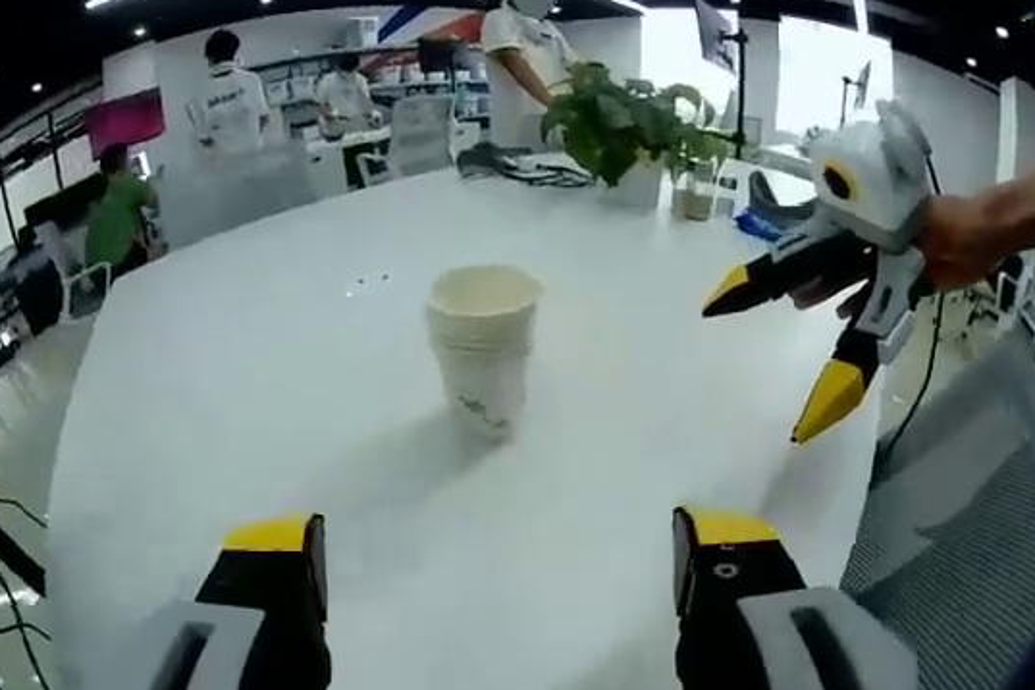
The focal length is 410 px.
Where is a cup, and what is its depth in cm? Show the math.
Pixel: (488, 394)
Edge pixels: (464, 428), (488, 266)
Span in the image = sqrt((488 - 464)^2 + (428 - 266)^2) = 164 px
Physical span: about 11.9 cm
Distance = focal length * physical span / span in the image = 410 * 11.9 / 164 = 29.8 cm
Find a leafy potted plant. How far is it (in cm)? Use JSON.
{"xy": [633, 130], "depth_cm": 69.2}
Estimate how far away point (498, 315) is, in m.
0.235
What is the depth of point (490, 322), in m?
0.237
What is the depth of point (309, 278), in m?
0.561
